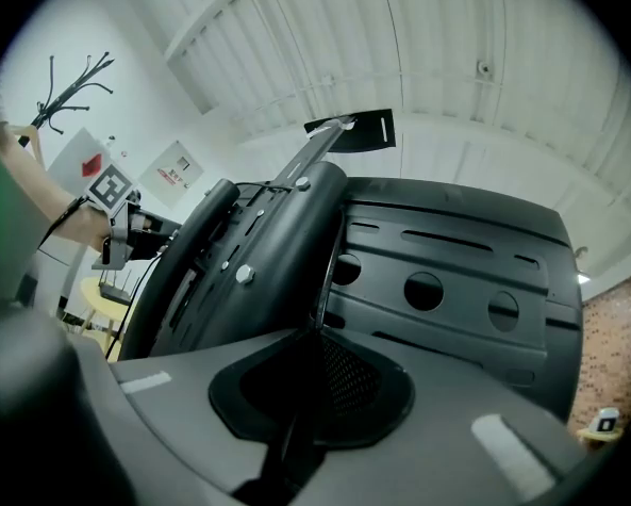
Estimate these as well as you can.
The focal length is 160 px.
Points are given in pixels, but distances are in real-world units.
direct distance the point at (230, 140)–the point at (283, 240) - 2.396 meters
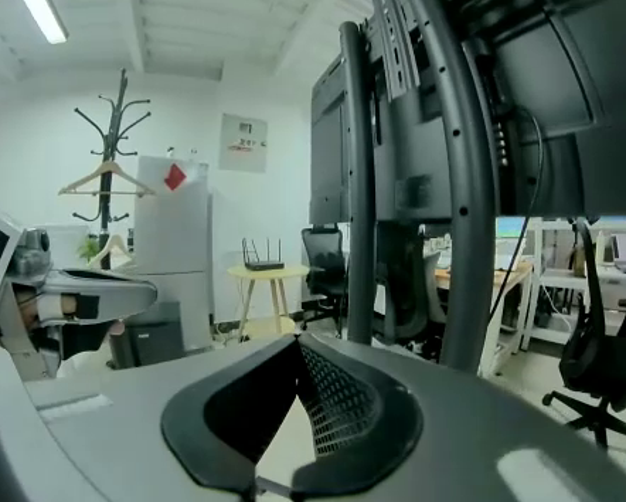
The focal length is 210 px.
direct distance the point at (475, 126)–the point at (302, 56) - 2.552 meters
